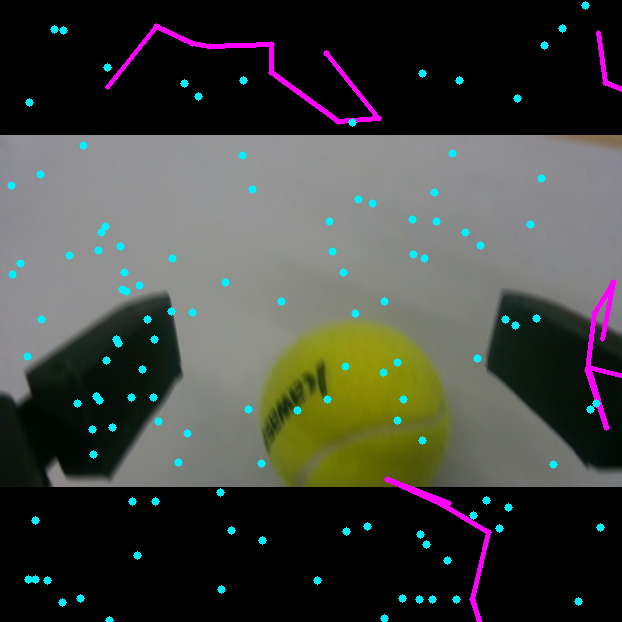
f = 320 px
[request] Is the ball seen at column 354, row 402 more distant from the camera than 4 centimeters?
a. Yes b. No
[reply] a. Yes
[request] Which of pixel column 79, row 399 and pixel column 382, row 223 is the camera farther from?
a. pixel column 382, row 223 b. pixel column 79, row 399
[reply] a. pixel column 382, row 223
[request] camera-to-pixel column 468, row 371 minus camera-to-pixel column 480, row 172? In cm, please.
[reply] -4 centimeters.
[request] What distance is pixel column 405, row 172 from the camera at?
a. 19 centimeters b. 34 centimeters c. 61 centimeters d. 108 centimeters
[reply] a. 19 centimeters
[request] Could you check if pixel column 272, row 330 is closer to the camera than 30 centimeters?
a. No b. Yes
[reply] b. Yes
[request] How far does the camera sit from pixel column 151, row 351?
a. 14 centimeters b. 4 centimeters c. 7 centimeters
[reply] c. 7 centimeters
